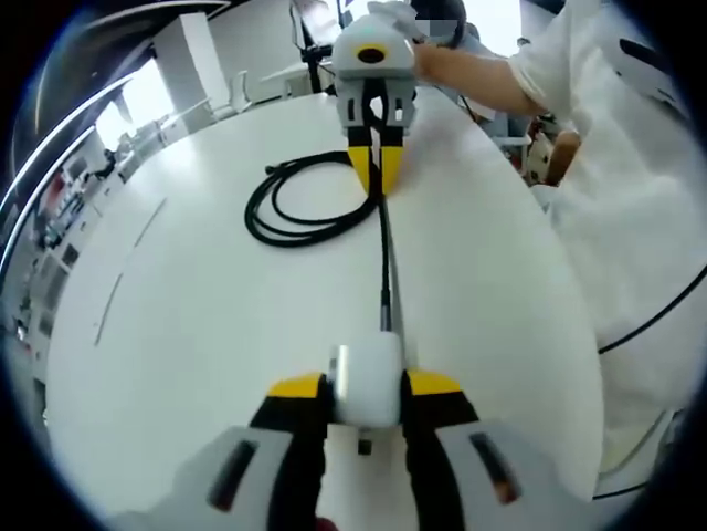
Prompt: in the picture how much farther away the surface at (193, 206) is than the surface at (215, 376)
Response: 5.4 inches

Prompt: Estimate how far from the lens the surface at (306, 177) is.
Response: 10.1 inches

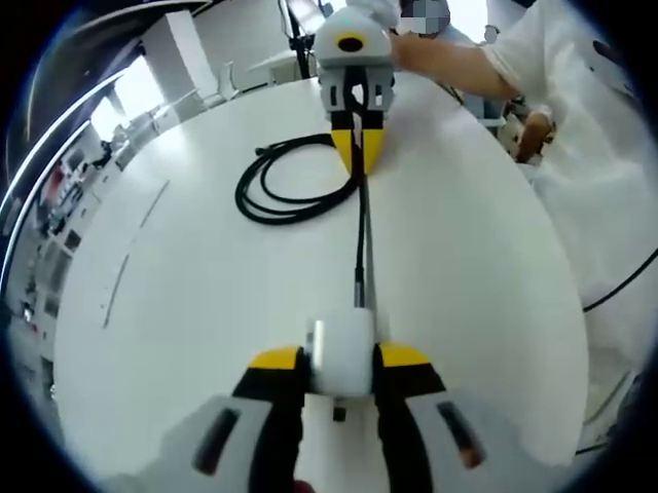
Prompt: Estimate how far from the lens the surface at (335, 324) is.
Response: 4.1 inches

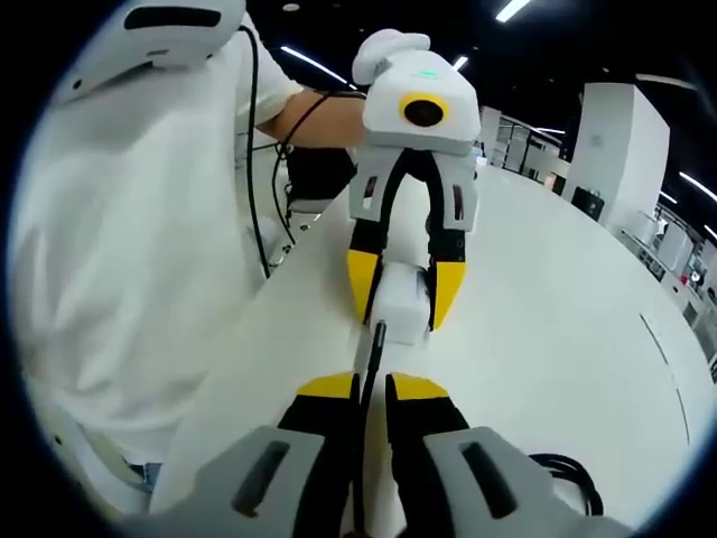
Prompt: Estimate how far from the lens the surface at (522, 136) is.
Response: 159.3 inches

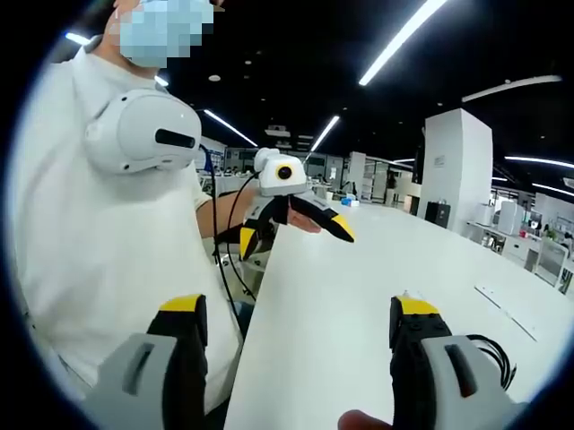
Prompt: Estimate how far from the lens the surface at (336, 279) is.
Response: 15.8 inches

